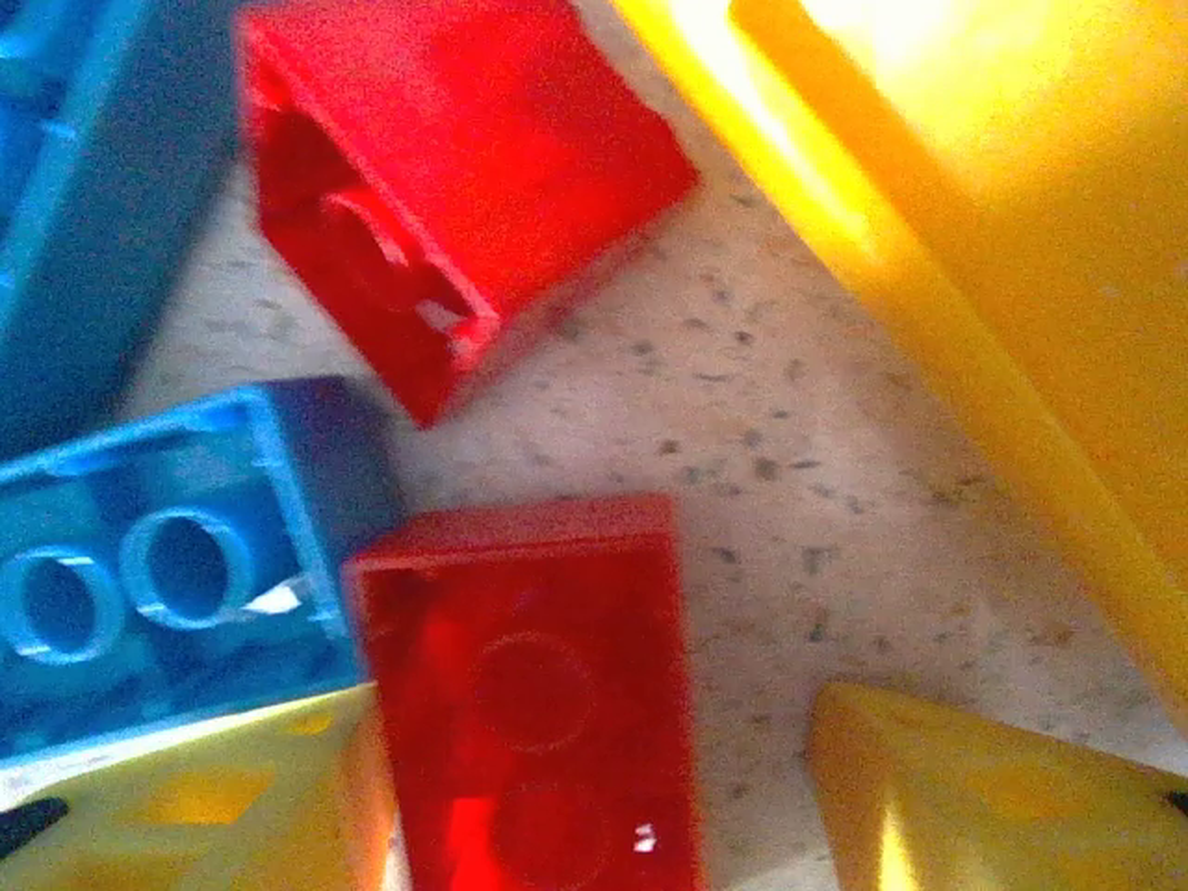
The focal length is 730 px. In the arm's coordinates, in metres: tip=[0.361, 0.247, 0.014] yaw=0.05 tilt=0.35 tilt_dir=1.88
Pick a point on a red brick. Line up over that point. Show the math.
Red brick: pixel (529, 689)
Where the gripper would land: (607, 722)
Offset right in the picture ≈ -0.005 m
Offset up in the picture ≈ 0.013 m
Picture right, in the arm's axes = (cos(yaw), sin(yaw)) = (cos(0.05), sin(0.05)) = (0.999, 0.050)
Picture up, in the arm's axes = (-sin(yaw), cos(yaw)) = (-0.050, 0.999)
Move = offset right · picture right + offset up · picture up = -0.005 · (0.999, 0.050) + 0.013 · (-0.050, 0.999) = (-0.006, 0.013) m
New position = tip + move = (0.361, 0.247) + (-0.006, 0.013) = (0.355, 0.260) m
Length of the move = √((-0.006)² + 0.013²) = 0.014 m
Lined up to begin with (within 0.02 m)? 0.014 < 0.02, so yes
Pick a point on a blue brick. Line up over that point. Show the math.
Blue brick: pixel (169, 578)
Where the gripper would land: (607, 722)
Offset right in the picture ≈ -0.044 m
Offset up in the picture ≈ 0.023 m
Picture right, in the arm's axes = (cos(yaw), sin(yaw)) = (cos(0.05), sin(0.05)) = (0.999, 0.050)
Picture up, in the arm's axes = (-sin(yaw), cos(yaw)) = (-0.050, 0.999)
Move = offset right · picture right + offset up · picture up = -0.044 · (0.999, 0.050) + 0.023 · (-0.050, 0.999) = (-0.045, 0.021) m
New position = tip + move = (0.361, 0.247) + (-0.045, 0.021) = (0.316, 0.268) m
Length of the move = √((-0.045)² + 0.021²) = 0.050 m
Lined up to begin with (within 0.02 m)? 0.050 ≥ 0.02, so no
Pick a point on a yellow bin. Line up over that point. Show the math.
Yellow bin: pixel (1040, 279)
Where the gripper would land: (607, 722)
Offset right in the picture ≈ 0.047 m
Offset up in the picture ≈ 0.054 m
Picture right, in the arm's axes = (cos(yaw), sin(yaw)) = (cos(0.05), sin(0.05)) = (0.999, 0.050)
Picture up, in the arm's axes = (-sin(yaw), cos(yaw)) = (-0.050, 0.999)
Move = offset right · picture right + offset up · picture up = 0.047 · (0.999, 0.050) + 0.054 · (-0.050, 0.999) = (0.044, 0.056) m
New position = tip + move = (0.361, 0.247) + (0.044, 0.056) = (0.405, 0.303) m
Length of the move = √(0.044² + 0.056²) = 0.071 m
Lined up to begin with (within 0.02 m)? 0.071 ≥ 0.02, so no
